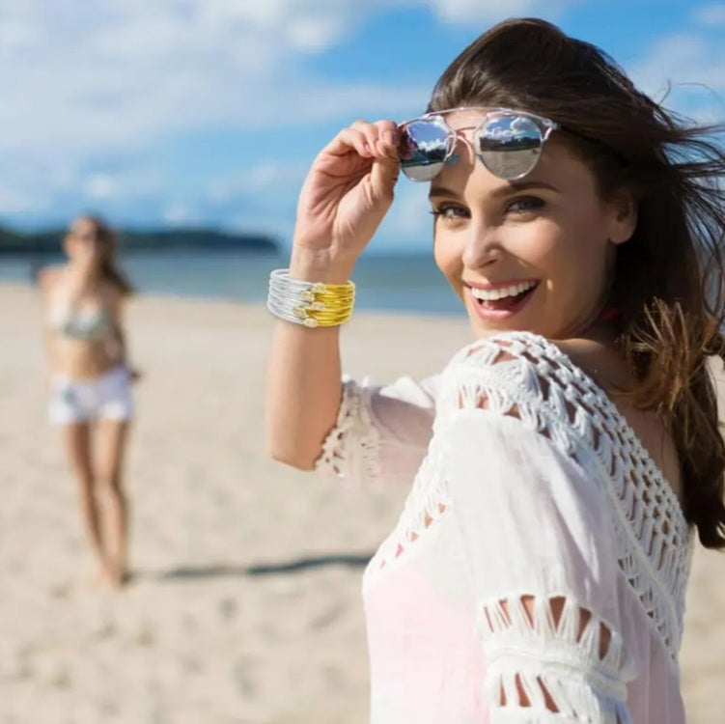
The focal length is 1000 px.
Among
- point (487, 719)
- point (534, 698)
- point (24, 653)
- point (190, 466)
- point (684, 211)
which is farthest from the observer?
point (190, 466)

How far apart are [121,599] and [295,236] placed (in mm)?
4148

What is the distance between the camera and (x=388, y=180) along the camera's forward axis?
1.69 m

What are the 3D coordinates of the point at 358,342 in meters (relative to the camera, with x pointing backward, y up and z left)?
(-17.30, 0.34, 0.07)

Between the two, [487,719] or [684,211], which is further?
[684,211]

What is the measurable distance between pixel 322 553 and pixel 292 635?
4.18 feet

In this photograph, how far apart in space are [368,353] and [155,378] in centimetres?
394

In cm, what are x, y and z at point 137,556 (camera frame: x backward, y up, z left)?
(-612, -119, 137)

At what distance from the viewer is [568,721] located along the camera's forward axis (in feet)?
3.48

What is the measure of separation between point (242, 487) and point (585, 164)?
6.18 metres

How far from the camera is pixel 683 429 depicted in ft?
4.83

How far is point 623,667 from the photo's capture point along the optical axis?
3.70 feet

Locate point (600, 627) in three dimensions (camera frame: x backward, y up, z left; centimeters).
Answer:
(-112, -30, -27)

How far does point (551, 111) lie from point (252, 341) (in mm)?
16266

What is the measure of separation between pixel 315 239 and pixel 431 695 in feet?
2.67

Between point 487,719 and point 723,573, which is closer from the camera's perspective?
point 487,719

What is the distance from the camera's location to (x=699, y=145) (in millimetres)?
1565

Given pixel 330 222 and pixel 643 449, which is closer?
pixel 643 449

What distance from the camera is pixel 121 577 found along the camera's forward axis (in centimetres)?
569

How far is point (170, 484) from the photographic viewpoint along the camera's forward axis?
24.7ft

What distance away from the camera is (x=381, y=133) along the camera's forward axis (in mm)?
1596

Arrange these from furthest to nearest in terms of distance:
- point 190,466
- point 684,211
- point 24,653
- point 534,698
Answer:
point 190,466, point 24,653, point 684,211, point 534,698

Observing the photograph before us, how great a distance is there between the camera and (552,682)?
1.08m
